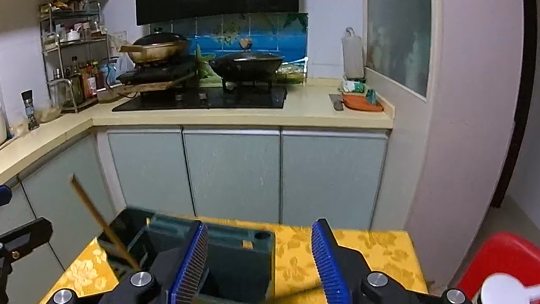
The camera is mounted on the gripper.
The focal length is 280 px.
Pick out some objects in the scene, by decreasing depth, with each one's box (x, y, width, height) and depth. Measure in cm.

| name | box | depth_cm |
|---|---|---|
| black gas stove | [113, 82, 173, 29] | 114.8 |
| brown cooking pot | [119, 29, 70, 35] | 105.2 |
| black wok | [209, 51, 74, 31] | 100.1 |
| orange cutting board | [343, 93, 42, 19] | 96.4 |
| metal spice rack | [39, 1, 72, 112] | 93.6 |

